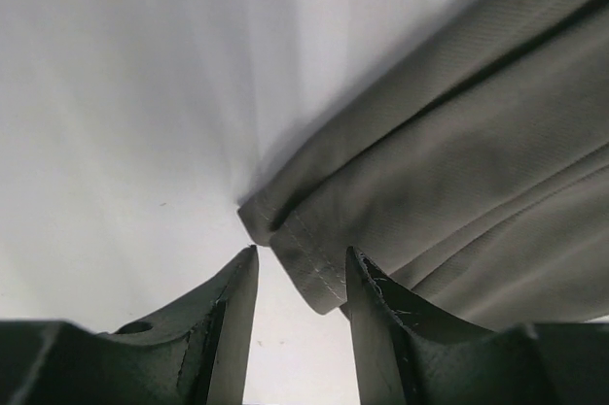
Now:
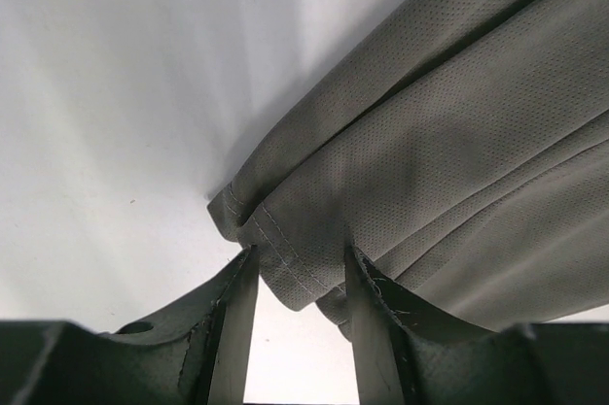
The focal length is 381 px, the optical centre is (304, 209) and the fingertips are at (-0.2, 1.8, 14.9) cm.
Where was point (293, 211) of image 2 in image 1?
[325, 219]
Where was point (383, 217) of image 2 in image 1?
[411, 226]
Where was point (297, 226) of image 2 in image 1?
[329, 234]
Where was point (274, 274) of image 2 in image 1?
[306, 280]
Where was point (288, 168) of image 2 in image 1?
[322, 177]
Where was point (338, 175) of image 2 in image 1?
[369, 186]
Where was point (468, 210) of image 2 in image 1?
[490, 221]
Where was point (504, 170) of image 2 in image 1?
[527, 184]
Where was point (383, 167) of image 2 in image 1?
[414, 179]
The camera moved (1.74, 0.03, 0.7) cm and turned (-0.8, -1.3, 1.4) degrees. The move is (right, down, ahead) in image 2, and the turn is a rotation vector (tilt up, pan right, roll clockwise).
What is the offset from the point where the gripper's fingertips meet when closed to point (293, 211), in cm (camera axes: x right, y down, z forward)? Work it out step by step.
In image 1: (325, 219)
Lens distortion: small
Corrected for the turn = (325, 219) rotated by (0.8, 1.3, -1.4) degrees = (334, 213)
Parallax in x = 334 - 293 = 41 px
Pixels from centre = 334 - 304 = 30 px
Depth = (focal length * move right - pixels from centre * move ahead) / parallax = (381 * 1.74 - 30 * 0.7) / 41 = (662.94 - 21) / 41 = 641.94 / 41 = 15.7 cm
Right of the camera = (x - centre x) * depth / focal length = (293 - 304) * 15.7 / 381 = -0.5 cm
Down from the camera = (y - centre y) * depth / focal length = (211 - 209) * 15.7 / 381 = 0.1 cm
Offset = (right, down, depth) - fingertips = (-0.5, 0.1, 15.7) - (-0.2, 1.8, 14.9) = (-0.3, -1.7, 0.8) cm
If I closed now, would that point be between the fingertips? no
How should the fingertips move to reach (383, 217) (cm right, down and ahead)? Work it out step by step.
In image 1: (411, 226)
Lens distortion: small
Corrected for the turn = (411, 226) rotated by (0.8, 1.3, -1.4) degrees = (421, 218)
Parallax in x = 421 - 383 = 38 px
Pixels from centre = 421 - 304 = 117 px
Depth = (focal length * move right - pixels from centre * move ahead) / parallax = (381 * 1.74 - 117 * 0.7) / 38 = (662.94 - 81.9) / 38 = 581.04 / 38 = 15.3 cm
Right of the camera = (x - centre x) * depth / focal length = (383 - 304) * 15.3 / 381 = 3.2 cm
Down from the camera = (y - centre y) * depth / focal length = (217 - 209) * 15.3 / 381 = 0.3 cm
Offset = (right, down, depth) - fingertips = (3.2, 0.3, 15.3) - (-0.2, 1.8, 14.9) = (3.4, -1.5, 0.4) cm
If I closed now, would that point be between the fingertips? maybe
